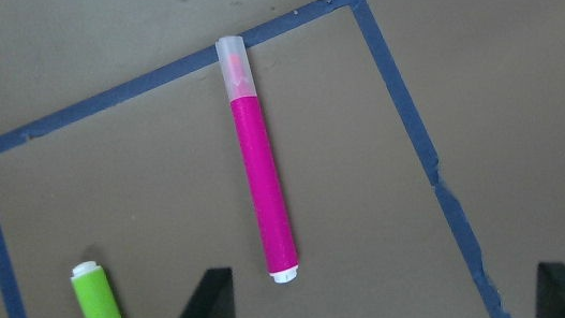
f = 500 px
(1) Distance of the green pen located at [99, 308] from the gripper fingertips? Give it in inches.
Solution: 7.0 in
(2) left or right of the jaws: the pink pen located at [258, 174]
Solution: left
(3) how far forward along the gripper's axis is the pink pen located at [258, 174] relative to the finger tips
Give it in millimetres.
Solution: 105 mm
